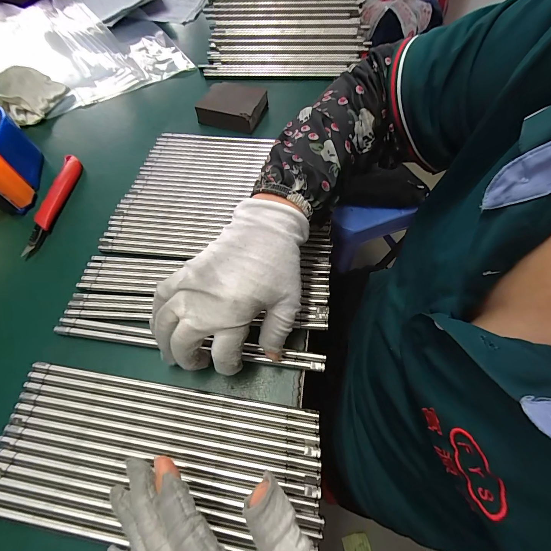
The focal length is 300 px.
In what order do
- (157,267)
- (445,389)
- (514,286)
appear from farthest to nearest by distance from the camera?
1. (157,267)
2. (445,389)
3. (514,286)

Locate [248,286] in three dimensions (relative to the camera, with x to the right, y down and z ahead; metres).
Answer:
(-0.019, 0.008, 0.213)

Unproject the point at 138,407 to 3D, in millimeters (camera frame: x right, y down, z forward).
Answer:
(-110, 106, 239)

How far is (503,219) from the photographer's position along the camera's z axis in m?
0.17

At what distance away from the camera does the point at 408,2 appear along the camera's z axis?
110.9 centimetres

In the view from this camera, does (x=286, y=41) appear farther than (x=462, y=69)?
Yes

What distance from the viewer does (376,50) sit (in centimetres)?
25.8

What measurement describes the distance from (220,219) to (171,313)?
149 millimetres

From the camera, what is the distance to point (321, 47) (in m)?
0.49

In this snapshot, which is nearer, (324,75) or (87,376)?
(87,376)

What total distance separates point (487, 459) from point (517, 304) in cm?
9.1

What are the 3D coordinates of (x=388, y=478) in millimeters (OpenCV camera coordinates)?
(125, 224, 327)

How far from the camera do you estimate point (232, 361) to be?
8.46 inches

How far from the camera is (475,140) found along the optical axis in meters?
0.22

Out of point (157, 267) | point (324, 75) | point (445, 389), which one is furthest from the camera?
point (324, 75)

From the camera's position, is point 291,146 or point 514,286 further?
point 291,146

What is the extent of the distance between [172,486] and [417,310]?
219mm

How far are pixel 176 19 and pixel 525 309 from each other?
760mm

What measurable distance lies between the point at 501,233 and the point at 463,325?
0.197 feet

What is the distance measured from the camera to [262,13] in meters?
0.51

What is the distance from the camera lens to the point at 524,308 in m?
0.17

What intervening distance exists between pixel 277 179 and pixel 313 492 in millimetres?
232

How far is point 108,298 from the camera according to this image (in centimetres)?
28.8
